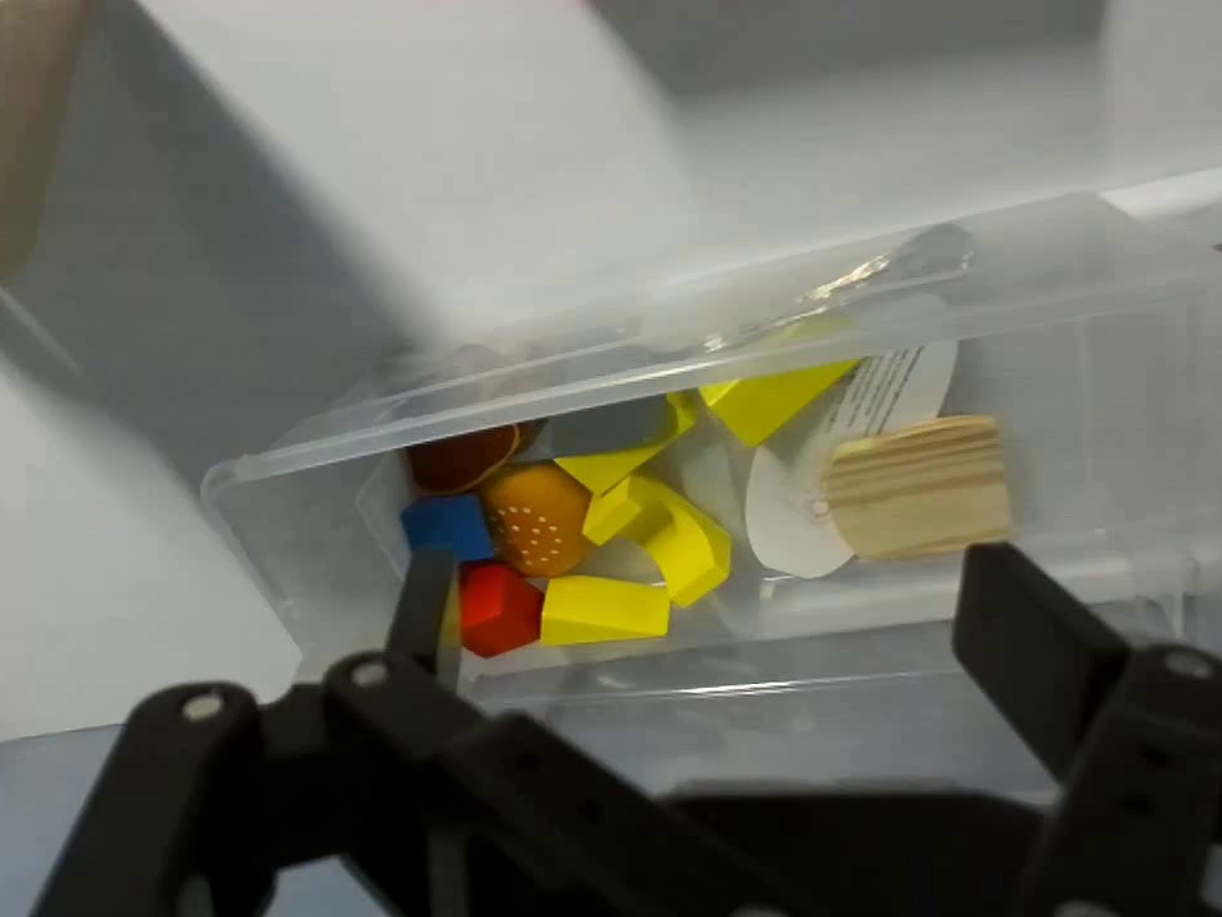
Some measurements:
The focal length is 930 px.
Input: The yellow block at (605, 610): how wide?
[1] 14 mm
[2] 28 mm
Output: [2] 28 mm
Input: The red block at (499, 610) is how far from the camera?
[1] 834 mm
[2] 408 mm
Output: [2] 408 mm
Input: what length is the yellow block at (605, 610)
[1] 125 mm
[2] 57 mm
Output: [2] 57 mm
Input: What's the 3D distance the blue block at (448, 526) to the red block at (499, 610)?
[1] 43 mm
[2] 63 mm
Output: [1] 43 mm
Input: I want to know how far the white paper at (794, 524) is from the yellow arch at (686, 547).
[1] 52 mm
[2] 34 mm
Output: [1] 52 mm
